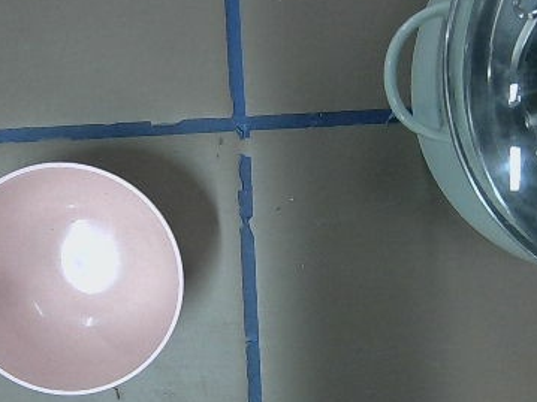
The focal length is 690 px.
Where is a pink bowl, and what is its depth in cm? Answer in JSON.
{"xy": [65, 272], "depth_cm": 49.9}
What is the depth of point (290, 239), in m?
0.496
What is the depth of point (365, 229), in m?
0.492
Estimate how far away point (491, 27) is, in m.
0.349
